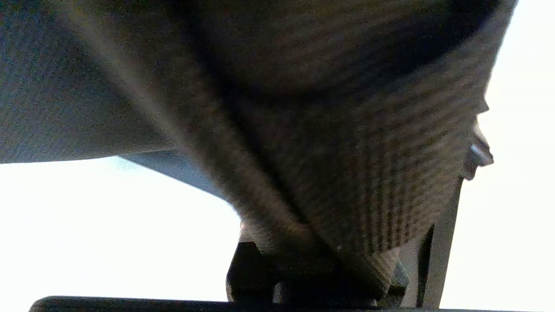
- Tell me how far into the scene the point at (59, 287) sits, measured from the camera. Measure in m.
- 0.451 metres
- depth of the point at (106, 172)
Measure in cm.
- 51.9 centimetres
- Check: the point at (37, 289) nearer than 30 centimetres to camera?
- no
